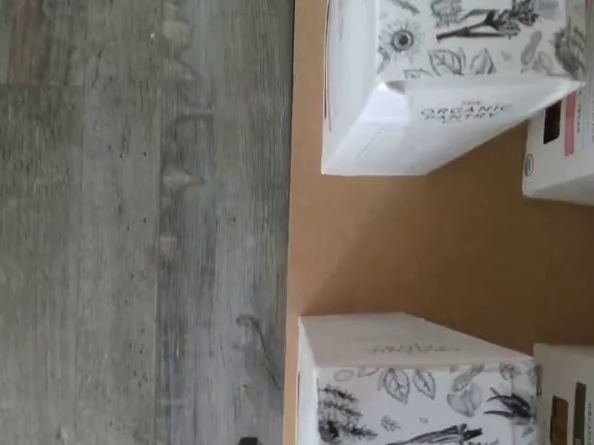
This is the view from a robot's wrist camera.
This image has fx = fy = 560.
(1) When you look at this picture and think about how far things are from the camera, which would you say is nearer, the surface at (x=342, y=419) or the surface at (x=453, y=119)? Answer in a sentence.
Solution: Of the surface at (x=342, y=419) and the surface at (x=453, y=119), nearest the camera position is the surface at (x=342, y=419).
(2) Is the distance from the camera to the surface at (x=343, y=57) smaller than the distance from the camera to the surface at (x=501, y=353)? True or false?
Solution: False
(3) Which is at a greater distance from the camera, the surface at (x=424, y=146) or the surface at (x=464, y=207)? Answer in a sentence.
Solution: Between the surface at (x=424, y=146) and the surface at (x=464, y=207), the more distant from the lens is the surface at (x=464, y=207).
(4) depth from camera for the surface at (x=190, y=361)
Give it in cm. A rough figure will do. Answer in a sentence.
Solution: Along the camera's viewing axis, the surface at (x=190, y=361) is 40cm out.
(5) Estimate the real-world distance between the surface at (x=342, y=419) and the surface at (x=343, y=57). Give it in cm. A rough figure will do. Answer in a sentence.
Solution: The estimated distance from the surface at (x=343, y=57) to the surface at (x=342, y=419) is 15cm.
